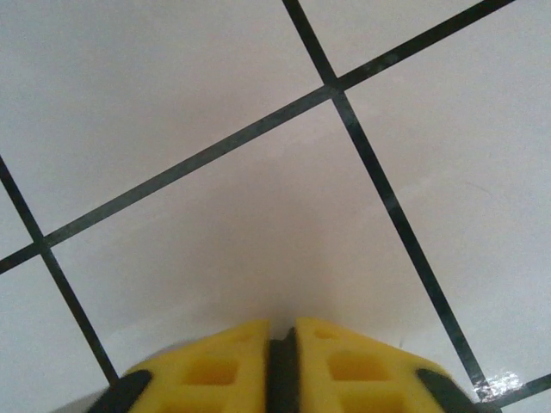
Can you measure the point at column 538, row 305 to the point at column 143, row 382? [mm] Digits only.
102
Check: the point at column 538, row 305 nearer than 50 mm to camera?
nope
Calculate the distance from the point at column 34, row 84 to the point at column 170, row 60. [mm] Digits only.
43
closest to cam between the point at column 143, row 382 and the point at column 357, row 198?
point at column 143, row 382
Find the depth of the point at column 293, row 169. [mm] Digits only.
97
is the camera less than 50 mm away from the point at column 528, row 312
nope
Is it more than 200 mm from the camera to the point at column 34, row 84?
nope
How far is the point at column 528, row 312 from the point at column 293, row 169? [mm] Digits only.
77
